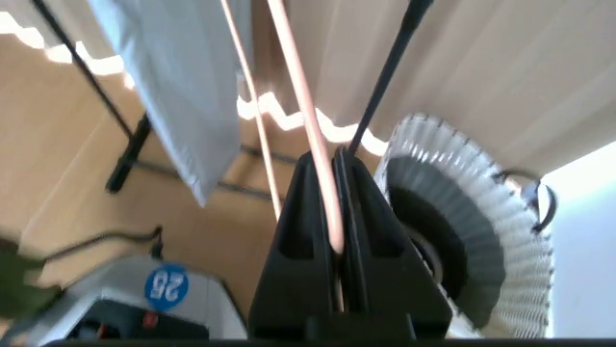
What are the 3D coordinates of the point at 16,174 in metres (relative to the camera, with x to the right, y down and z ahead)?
(-1.009, 0.004, 1.082)

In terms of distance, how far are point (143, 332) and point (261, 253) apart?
0.416 metres

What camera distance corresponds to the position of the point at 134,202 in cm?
107.2

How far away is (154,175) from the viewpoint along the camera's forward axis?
1103mm

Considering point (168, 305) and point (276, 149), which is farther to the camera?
point (276, 149)

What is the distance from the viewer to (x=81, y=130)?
3.743 ft

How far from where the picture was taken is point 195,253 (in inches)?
40.26

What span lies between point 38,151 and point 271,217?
869 mm

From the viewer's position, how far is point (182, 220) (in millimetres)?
1055

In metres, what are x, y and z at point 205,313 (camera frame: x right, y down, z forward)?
(-0.234, 0.325, 0.725)

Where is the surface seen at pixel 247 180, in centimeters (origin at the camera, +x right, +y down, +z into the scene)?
(-20.5, 2.4, 110.9)

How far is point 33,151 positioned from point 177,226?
605 millimetres

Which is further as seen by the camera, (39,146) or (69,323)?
(39,146)

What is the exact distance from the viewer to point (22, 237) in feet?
3.301

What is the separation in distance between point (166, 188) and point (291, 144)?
0.469 meters

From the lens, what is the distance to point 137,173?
110.3 cm

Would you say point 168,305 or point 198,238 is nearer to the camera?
point 168,305

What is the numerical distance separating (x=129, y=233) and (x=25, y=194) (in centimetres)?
39.9

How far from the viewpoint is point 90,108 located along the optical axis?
116.4 cm

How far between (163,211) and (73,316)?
1.346ft

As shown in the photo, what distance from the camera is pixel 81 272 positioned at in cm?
98.8
